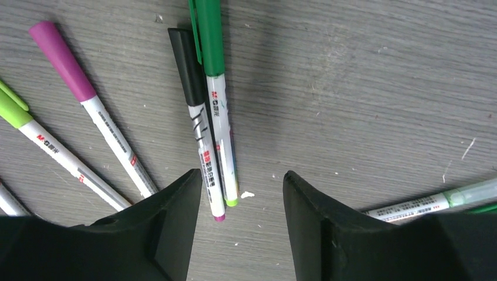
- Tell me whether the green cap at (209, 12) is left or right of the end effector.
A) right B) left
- B)
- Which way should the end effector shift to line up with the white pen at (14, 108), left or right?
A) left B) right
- A)
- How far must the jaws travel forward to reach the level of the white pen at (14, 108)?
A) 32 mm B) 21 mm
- A)
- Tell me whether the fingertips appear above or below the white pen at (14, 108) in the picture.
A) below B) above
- A)
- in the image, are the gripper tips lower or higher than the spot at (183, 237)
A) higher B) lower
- A)
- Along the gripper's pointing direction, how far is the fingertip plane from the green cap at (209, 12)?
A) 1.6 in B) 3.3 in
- A)
